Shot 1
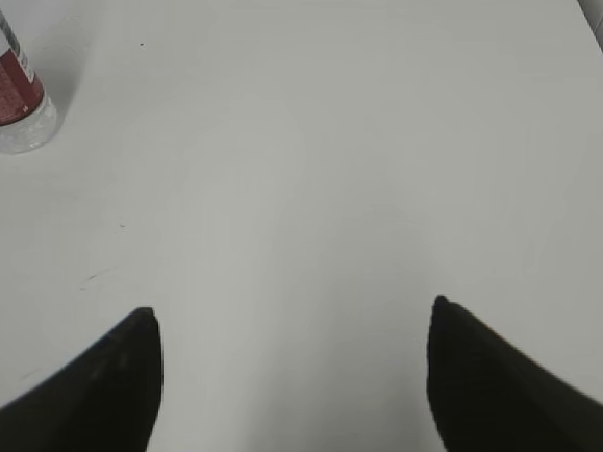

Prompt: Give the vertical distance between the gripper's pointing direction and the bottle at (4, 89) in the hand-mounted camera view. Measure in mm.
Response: up by 11 millimeters

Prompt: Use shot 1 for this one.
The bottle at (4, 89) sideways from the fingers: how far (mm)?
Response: left by 209 millimeters

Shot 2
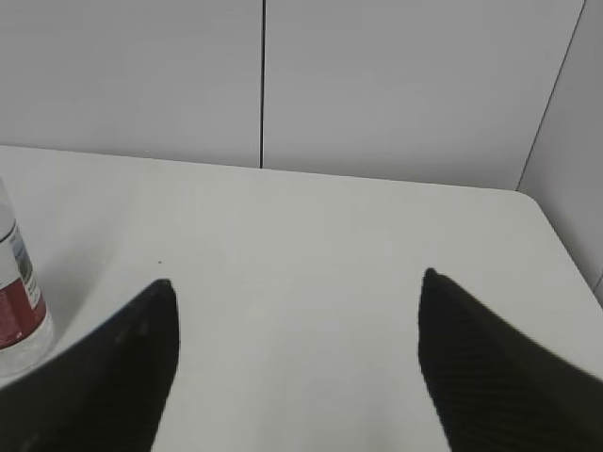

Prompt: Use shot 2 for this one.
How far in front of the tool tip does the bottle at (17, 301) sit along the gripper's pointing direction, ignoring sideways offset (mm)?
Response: about 182 millimeters

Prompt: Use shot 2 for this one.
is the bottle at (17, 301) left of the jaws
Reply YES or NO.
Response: YES

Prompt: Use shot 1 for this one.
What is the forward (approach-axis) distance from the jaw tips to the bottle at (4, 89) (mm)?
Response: about 298 millimeters

